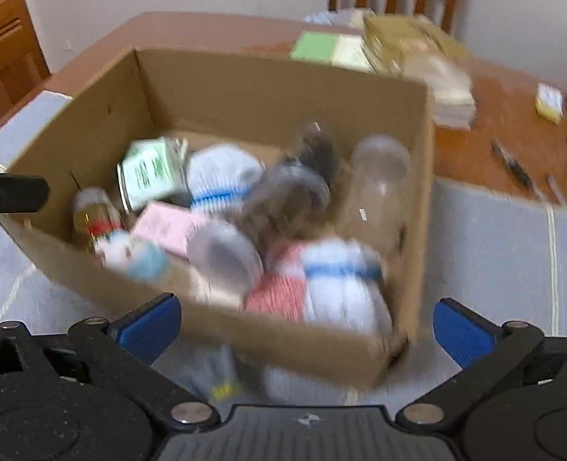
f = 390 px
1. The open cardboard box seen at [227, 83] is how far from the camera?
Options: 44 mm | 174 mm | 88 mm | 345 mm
345 mm
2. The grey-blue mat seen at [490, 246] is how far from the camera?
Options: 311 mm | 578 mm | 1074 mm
311 mm
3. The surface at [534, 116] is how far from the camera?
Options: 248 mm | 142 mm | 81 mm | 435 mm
435 mm
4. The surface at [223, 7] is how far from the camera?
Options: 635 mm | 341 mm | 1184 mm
1184 mm
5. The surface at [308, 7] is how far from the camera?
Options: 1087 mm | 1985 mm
1087 mm
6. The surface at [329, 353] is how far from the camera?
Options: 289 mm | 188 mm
188 mm
